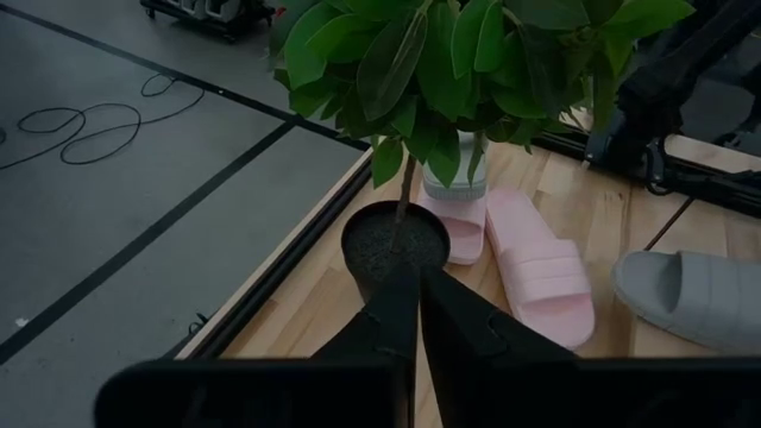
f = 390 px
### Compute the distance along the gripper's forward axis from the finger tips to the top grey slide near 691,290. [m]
Estimated 0.254 m.

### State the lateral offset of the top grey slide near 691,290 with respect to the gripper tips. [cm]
My estimate is 31.2 cm to the right.

